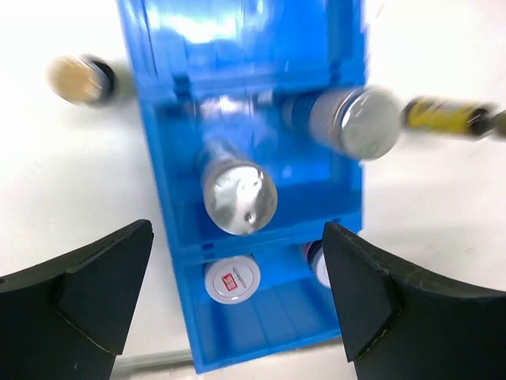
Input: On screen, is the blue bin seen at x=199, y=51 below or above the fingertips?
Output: In the photo, the blue bin seen at x=199, y=51 is above the fingertips.
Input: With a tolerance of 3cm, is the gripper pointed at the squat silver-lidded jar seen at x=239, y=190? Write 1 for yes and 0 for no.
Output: 0
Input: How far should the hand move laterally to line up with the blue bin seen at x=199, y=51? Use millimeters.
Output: The left/right displacement of the blue bin seen at x=199, y=51 relative to the tool tip is 49mm to the left.
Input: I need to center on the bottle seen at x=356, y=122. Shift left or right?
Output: In the photo, the bottle seen at x=356, y=122 is found to the right of the gripper.
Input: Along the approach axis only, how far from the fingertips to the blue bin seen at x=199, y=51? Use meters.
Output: The gripper's remaining advance to be level with the blue bin seen at x=199, y=51 is 0.257m.
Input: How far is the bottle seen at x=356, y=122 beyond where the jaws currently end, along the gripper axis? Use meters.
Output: Along where the gripper points, the separation between its tips and the bottle seen at x=356, y=122 is 0.120m.
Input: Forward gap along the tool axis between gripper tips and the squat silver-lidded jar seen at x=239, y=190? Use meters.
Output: Along the tool axis, the squat silver-lidded jar seen at x=239, y=190 sits beyond the tool tip by 0.075m.
